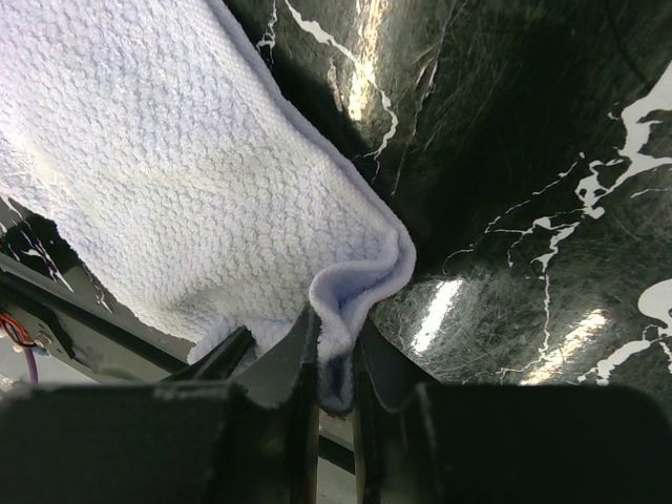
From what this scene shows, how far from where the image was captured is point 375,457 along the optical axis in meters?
0.058

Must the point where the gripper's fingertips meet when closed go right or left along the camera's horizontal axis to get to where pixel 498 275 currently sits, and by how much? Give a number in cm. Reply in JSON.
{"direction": "right", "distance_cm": 4.7}

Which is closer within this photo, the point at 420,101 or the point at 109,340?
the point at 420,101

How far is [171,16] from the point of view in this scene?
0.102 meters

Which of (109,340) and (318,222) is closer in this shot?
(318,222)

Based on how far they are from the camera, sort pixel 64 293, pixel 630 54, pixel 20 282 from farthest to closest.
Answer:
pixel 20 282 > pixel 64 293 > pixel 630 54

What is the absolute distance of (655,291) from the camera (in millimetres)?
99

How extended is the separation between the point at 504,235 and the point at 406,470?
7.7 centimetres

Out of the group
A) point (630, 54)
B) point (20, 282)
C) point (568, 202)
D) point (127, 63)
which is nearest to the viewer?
point (630, 54)

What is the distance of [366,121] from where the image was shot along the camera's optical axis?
4.07 inches

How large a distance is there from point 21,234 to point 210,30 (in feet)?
0.763

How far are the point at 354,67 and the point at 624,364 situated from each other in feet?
0.365

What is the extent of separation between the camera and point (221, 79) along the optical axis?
0.108 meters

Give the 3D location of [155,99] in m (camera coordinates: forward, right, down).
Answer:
(0.117, -0.053, -0.045)

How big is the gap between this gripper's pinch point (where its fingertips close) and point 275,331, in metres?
0.025

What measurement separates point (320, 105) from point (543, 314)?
0.281 feet

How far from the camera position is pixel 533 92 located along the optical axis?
83 mm

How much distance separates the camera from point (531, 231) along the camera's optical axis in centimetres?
10.3

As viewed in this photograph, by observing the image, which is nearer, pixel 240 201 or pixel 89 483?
pixel 89 483

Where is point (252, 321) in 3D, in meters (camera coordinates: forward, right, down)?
(0.160, -0.034, 0.025)

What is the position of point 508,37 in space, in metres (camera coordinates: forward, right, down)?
(0.079, 0.033, -0.043)

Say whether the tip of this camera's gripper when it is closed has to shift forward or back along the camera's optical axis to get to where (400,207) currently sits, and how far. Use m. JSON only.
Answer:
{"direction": "back", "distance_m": 0.033}

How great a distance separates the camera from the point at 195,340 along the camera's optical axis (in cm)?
17.9

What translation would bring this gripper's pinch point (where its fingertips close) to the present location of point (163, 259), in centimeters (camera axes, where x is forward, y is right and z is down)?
(0.6, -6.5, -1.8)

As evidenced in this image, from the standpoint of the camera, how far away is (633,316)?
0.106m

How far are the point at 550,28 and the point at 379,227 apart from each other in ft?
0.192

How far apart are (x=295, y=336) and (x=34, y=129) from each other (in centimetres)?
11.9
